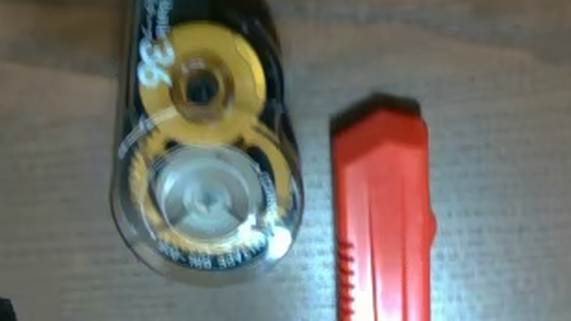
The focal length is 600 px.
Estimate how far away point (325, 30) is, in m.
0.148
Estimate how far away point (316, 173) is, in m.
0.160
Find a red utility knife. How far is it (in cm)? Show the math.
Position in the image: (380, 147)
Endpoints: (337, 284), (428, 281)
Size in the image = sqrt((428 - 337)^2 + (284 - 281)^2) = 91 px
Real size: about 2.4 cm
Depth = focal length * real size / size in the image = 600 * 2.4 / 91 = 15.8 cm
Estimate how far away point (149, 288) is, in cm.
17.1
